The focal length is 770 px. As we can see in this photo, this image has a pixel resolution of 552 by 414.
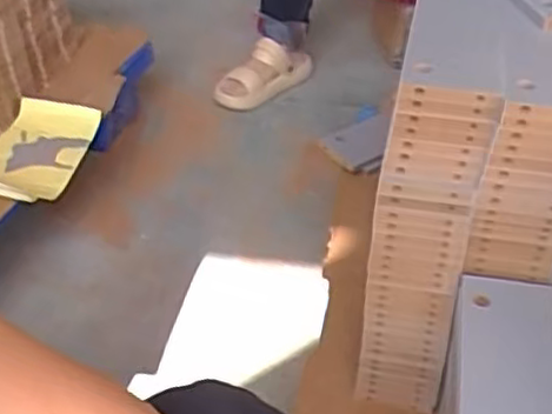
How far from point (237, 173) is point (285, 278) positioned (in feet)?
1.010

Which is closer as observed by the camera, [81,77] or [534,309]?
[534,309]

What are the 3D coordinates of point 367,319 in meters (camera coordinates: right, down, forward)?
(0.087, 0.107, 0.734)

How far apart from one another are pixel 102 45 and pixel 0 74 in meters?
0.237

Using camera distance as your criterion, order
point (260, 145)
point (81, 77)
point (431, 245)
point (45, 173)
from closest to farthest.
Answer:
point (431, 245), point (45, 173), point (81, 77), point (260, 145)

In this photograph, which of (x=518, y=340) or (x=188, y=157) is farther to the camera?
(x=188, y=157)

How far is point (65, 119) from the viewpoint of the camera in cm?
119.5

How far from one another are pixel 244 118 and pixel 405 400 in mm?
814

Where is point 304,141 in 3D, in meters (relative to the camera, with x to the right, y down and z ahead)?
(0.052, -0.119, 1.413)

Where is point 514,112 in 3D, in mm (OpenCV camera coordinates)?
(180, -71, 574)

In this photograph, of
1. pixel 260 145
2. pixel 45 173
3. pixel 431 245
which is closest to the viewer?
pixel 431 245

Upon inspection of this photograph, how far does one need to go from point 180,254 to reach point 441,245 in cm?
61.7

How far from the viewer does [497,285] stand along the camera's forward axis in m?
0.679

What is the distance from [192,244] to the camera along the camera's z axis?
48.14 inches

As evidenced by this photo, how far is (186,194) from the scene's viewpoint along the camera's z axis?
1378mm

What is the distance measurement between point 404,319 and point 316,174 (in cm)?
66.1

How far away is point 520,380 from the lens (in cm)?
69.6

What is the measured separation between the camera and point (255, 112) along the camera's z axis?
4.863 ft

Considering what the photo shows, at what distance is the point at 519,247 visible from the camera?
653 millimetres

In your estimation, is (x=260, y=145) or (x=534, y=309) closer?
(x=534, y=309)

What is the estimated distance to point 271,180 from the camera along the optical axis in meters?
1.380

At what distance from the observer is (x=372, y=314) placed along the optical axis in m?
0.729

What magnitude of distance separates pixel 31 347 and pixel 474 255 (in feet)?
1.442
